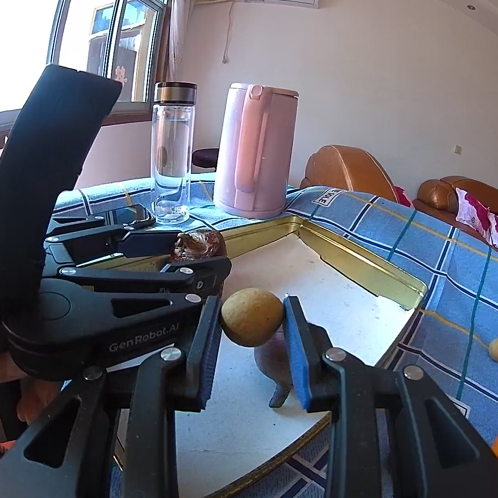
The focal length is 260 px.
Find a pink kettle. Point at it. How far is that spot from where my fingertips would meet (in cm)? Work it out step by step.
Where the fingertips would meet: at (252, 308), depth: about 12.9 cm
Pink kettle: at (255, 150), depth: about 35.7 cm
Ahead = object depth - fingertip depth = 35.7 - 12.9 = 22.8 cm
Right of the fingertips: about 0.6 cm
Down from the fingertips: about -15.6 cm
Distance = sqrt(ahead^2 + right^2 + down^2) = sqrt(22.8^2 + 0.6^2 + (-15.6)^2) = 27.6 cm
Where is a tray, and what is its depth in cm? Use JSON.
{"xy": [226, 446], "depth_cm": 11.8}
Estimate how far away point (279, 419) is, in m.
0.139
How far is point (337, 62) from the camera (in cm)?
194.7
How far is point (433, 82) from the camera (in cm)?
181.2
